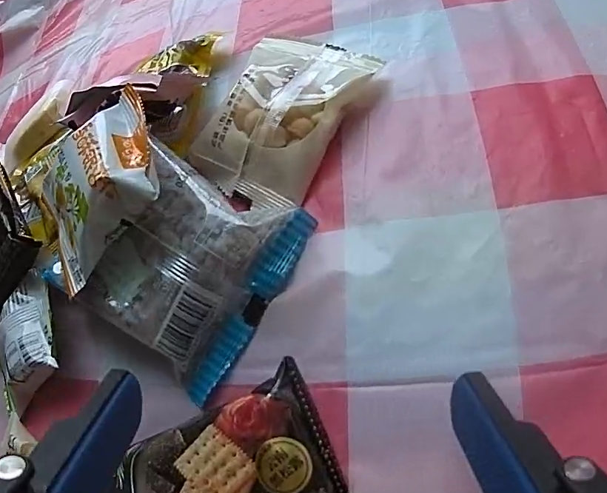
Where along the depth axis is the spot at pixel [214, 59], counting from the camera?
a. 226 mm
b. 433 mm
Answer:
a
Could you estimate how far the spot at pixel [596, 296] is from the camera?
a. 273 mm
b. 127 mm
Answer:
b
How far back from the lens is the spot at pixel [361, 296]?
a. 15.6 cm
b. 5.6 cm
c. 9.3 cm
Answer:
a
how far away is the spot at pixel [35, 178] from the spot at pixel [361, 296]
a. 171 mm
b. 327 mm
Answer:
a
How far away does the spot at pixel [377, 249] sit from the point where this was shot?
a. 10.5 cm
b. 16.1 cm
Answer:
b
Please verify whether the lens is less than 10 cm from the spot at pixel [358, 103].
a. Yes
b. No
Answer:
b
